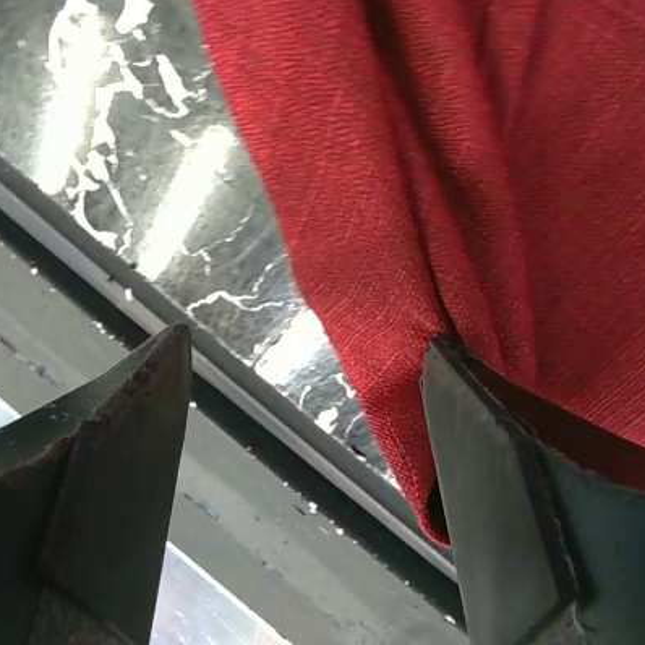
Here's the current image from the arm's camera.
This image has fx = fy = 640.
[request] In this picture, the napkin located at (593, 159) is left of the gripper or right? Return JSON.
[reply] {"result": "right"}
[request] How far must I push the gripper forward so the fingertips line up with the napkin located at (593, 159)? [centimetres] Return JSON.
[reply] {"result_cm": 1.8}
